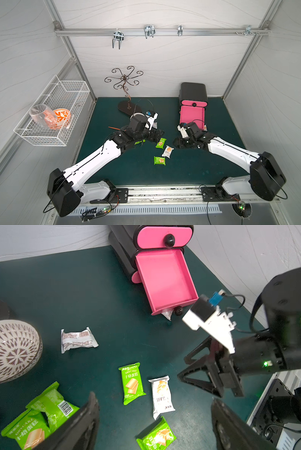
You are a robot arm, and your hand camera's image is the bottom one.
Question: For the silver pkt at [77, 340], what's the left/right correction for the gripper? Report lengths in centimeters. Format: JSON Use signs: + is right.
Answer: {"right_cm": -18.2}

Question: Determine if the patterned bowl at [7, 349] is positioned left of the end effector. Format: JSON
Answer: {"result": true}

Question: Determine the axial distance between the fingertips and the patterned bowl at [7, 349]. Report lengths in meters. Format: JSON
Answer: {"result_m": 0.153}

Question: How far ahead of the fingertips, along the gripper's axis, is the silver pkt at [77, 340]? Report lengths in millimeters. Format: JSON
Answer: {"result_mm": 193}

